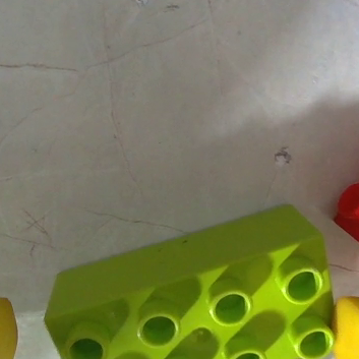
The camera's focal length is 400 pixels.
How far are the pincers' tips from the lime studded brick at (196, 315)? 7 millimetres.
